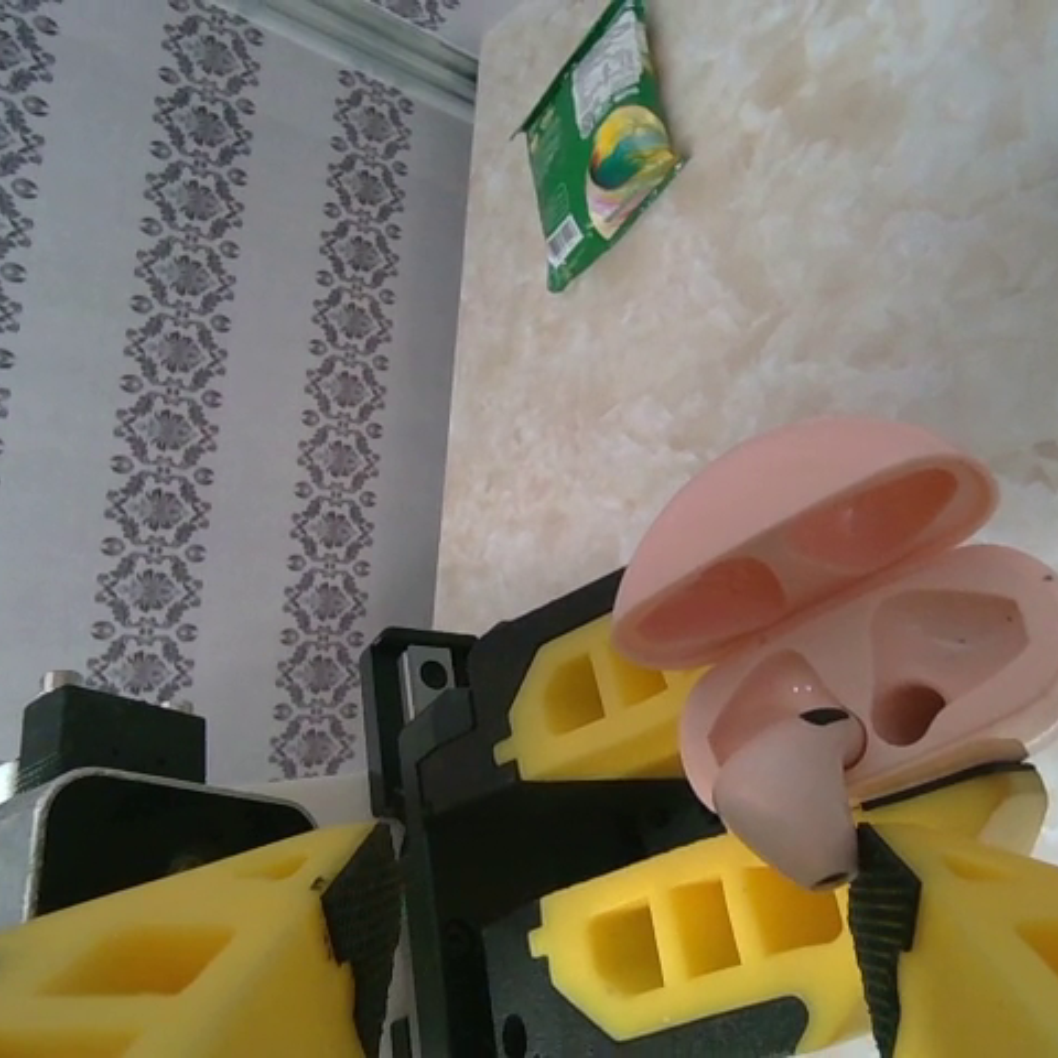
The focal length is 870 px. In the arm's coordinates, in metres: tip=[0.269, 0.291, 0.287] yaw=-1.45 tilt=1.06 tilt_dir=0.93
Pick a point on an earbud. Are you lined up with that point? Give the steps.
Earbud: pixel (779, 792)
Spot straight below the gripper: (752, 847)
Error right in the image ~ 0.015 m
Error up in the image ~ 0.008 m
Image right, in the arm's axes = (cos(yaw), sin(yaw)) = (cos(-1.45), sin(-1.45)) = (0.121, -0.993)
Image up, in the arm's axes = (-sin(yaw), cos(yaw)) = (0.993, 0.121)
Move = error right * image right + error up * image up = 0.015 * (0.121, -0.993) + 0.008 * (0.993, 0.121) = (0.010, -0.014) m
Target = tip + move = (0.269, 0.291) + (0.010, -0.014) = (0.279, 0.277) m
Distance to move = sqrt(0.010**2 + (-0.014)**2) = 0.017 m
Lined up (within 0.02 m)? 0.017 < 0.02, so yes
